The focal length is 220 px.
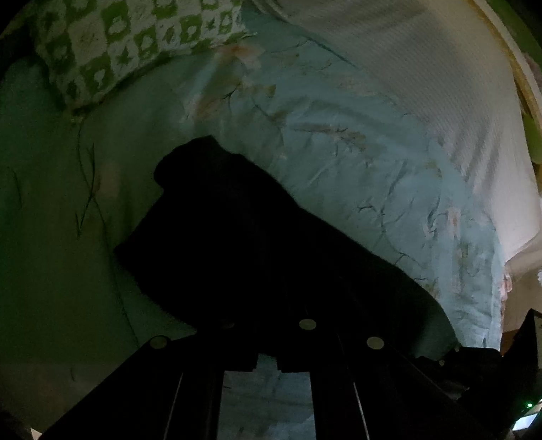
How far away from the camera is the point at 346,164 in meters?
0.303

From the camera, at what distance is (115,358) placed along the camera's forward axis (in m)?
0.124

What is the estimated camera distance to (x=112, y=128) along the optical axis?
183 millimetres

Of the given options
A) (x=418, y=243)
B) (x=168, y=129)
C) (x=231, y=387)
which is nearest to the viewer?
(x=231, y=387)

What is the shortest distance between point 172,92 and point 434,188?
51.4cm

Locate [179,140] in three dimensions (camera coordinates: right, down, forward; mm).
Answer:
(-101, -88, 218)

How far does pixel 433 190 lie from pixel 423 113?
18.4cm

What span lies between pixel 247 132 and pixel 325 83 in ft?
0.692

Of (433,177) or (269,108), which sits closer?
(269,108)

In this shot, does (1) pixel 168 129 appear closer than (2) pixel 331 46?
Yes

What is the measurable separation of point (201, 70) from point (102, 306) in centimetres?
31.6

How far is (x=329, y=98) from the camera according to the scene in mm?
332

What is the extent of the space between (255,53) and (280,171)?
24.5 cm

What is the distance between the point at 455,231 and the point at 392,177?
10.45 inches

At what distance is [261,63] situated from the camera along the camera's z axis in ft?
0.990

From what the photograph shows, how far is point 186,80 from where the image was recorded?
0.238m

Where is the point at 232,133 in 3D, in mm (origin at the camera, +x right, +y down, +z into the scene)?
(-45, -103, 247)

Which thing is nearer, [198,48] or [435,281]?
[198,48]

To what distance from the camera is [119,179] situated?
176 mm

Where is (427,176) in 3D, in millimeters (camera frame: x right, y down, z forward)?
(337, -96, 379)

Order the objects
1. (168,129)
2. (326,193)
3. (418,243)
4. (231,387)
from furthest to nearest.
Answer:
(418,243), (326,193), (168,129), (231,387)

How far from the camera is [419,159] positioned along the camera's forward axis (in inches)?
14.86

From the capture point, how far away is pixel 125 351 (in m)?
0.130
